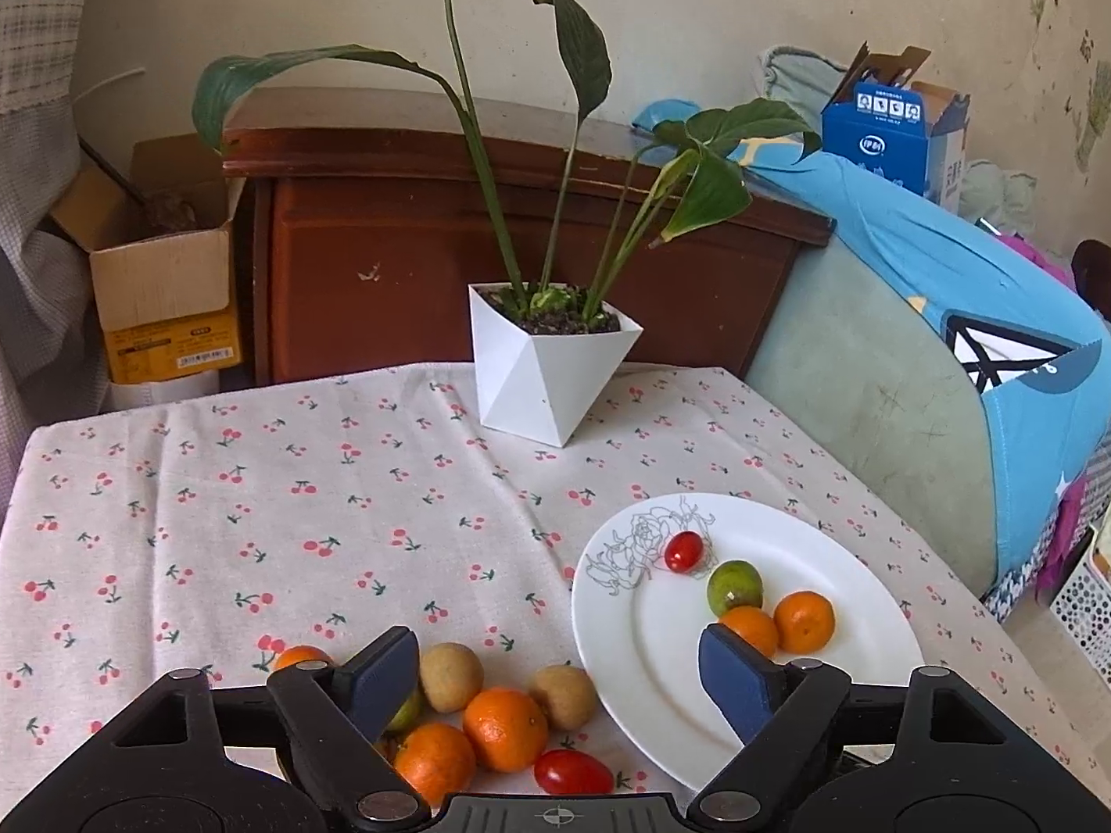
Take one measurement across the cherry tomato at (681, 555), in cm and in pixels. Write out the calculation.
Real span ≈ 2.6 cm
Endpoints: (668, 569), (701, 535)
Apparent span = √((701 − 668)² + (569 − 535)²) = 47 px
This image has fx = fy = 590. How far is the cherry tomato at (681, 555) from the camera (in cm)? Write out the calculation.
Distance = focal length × real span ÷ apparent span = 590 × 2.6 ÷ 47 = 32.6 cm
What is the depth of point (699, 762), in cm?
21.4
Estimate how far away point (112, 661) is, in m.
0.18
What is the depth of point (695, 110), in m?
0.61
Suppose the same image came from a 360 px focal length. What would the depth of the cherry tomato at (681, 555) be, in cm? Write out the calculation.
Distance = focal length × real span ÷ apparent span = 360 × 2.6 ÷ 47 = 19.9 cm
